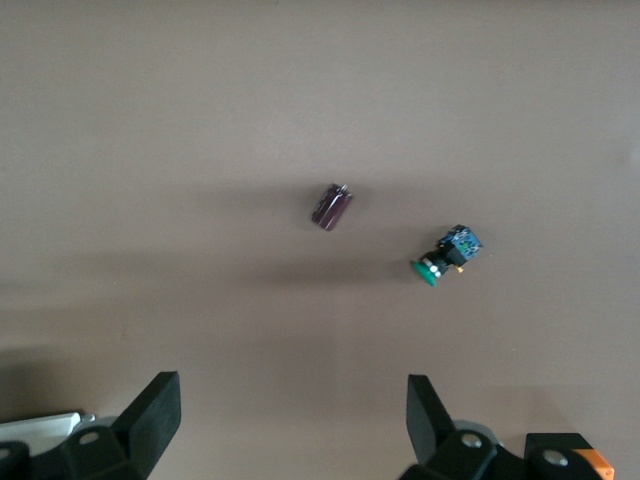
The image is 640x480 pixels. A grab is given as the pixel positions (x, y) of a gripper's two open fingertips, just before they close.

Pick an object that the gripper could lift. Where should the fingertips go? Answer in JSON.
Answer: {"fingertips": [[314, 195], [349, 217]]}

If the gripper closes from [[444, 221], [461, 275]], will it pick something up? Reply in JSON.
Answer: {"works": true}

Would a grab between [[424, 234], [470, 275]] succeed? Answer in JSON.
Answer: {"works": true}

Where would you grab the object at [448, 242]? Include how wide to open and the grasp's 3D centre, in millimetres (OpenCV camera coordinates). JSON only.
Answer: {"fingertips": [[431, 237], [461, 273]], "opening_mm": 61, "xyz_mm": [154, 18, 482]}

